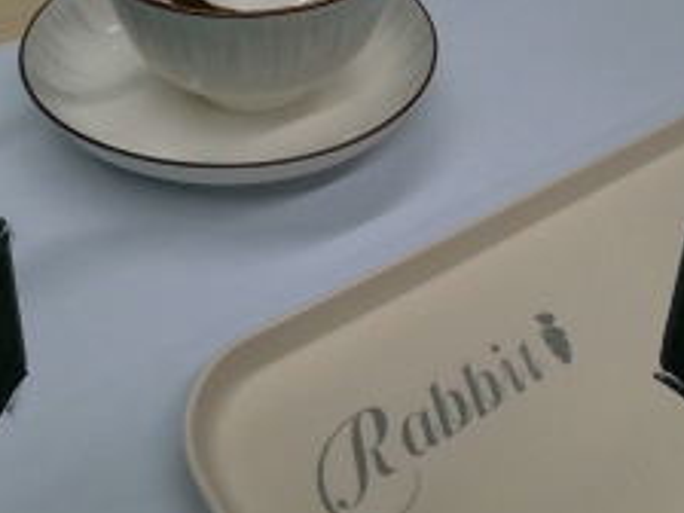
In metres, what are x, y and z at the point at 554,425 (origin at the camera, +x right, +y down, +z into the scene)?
(0.062, 0.050, 0.202)

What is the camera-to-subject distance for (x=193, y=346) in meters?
0.216

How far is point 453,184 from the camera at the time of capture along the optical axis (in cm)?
27.1

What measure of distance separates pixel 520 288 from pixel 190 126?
14.9 cm

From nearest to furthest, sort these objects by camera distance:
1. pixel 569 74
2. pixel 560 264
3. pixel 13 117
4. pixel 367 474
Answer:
pixel 367 474 → pixel 560 264 → pixel 13 117 → pixel 569 74

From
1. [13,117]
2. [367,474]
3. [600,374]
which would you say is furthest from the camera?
[13,117]

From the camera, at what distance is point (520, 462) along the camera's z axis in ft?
0.636

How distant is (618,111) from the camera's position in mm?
310

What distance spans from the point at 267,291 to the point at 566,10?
24.8 cm

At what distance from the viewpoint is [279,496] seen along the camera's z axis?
182 mm

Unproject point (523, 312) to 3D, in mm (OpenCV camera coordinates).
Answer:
(61, 19, 228)

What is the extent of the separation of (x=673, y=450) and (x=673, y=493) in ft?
0.043

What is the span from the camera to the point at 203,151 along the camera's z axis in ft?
0.878

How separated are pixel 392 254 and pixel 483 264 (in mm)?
33

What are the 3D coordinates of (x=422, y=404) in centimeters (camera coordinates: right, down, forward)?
(2.4, 4.5, 20.3)

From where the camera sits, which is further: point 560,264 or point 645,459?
point 560,264

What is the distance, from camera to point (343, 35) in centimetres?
23.9

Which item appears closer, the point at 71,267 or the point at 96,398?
the point at 96,398

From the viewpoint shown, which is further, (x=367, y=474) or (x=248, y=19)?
(x=248, y=19)

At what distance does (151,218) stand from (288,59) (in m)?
0.080

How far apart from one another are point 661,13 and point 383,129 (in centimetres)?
22.1

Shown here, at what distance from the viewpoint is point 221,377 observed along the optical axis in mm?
199

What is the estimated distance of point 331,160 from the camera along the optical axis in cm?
24.3
